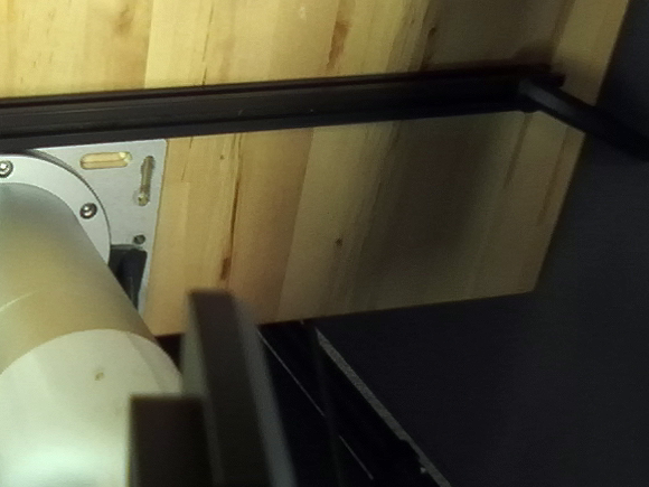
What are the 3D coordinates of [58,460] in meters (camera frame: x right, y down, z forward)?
(-0.095, 0.078, 0.417)

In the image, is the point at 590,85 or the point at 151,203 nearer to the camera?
the point at 151,203

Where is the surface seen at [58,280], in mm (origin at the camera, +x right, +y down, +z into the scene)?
(-112, 15, 494)

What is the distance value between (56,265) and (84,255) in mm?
20

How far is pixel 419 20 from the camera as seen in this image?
69.1cm

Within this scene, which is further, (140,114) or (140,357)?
(140,114)

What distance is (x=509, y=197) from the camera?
0.786 meters

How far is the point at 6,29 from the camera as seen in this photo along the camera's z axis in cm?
57.6

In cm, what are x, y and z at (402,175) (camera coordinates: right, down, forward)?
(4.3, -3.9, 73.6)

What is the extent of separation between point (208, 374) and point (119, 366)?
0.334 metres

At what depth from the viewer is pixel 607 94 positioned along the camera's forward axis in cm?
78.6

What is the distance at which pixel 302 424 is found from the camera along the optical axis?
3.225 ft

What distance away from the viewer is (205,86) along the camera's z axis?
2.116ft

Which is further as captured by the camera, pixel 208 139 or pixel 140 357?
pixel 208 139

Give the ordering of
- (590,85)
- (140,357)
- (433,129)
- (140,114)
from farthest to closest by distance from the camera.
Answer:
(590,85) > (433,129) > (140,114) > (140,357)

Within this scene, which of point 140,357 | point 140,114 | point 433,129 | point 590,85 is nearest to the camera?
point 140,357

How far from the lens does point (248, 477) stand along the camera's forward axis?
10.8 centimetres

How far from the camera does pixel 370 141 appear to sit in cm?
71.2

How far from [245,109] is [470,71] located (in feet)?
0.476

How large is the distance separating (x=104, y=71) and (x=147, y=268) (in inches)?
4.75

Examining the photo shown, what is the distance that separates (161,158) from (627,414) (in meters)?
0.337

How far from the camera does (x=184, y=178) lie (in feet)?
2.175

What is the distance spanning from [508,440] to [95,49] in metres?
0.419
